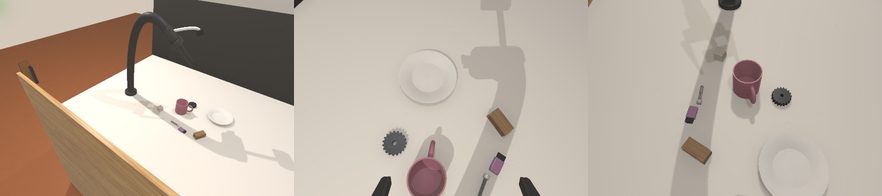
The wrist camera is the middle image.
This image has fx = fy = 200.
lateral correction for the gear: left
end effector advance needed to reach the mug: 232 mm
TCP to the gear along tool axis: 268 mm
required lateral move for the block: right
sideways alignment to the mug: left 51 mm
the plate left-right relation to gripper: left
